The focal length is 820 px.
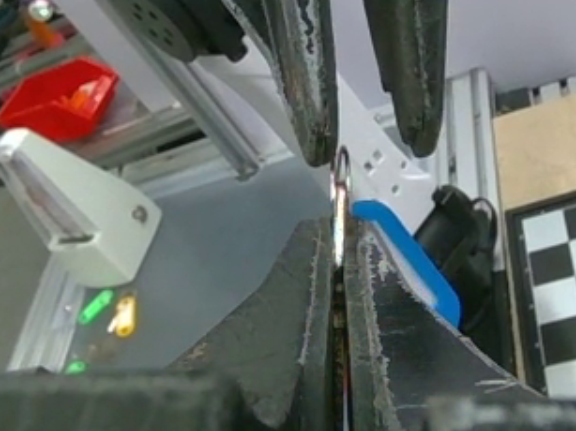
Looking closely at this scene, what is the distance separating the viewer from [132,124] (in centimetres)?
126.8

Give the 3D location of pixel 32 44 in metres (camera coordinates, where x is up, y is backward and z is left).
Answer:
(0.342, -1.622, 0.502)

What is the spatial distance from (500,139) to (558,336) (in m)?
0.250

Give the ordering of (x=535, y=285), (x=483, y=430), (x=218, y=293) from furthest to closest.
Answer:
1. (x=218, y=293)
2. (x=535, y=285)
3. (x=483, y=430)

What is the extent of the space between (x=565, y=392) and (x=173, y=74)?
536mm

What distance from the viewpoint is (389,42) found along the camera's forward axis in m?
0.152

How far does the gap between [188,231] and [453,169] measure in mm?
331

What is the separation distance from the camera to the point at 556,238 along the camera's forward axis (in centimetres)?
67.6

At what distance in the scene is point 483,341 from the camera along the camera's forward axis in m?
0.651

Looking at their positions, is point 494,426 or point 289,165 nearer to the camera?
point 494,426

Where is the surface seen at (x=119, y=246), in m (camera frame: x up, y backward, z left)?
(-0.033, -0.948, 0.189)

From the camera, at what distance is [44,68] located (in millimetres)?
1537

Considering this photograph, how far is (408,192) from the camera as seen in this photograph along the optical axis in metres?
0.572

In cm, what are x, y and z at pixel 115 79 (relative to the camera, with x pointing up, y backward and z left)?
(22.2, -132.6, 27.7)

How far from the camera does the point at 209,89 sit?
939 mm

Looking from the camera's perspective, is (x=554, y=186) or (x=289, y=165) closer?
(x=554, y=186)

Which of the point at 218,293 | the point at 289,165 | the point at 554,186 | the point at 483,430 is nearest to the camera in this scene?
the point at 483,430

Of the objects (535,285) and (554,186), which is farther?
(554,186)

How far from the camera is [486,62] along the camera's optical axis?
0.877 metres

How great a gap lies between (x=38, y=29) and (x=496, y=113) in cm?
107.9

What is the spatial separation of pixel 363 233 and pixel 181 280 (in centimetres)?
80.1

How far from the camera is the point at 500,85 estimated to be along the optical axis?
0.895 metres

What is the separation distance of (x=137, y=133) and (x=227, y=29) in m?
0.798
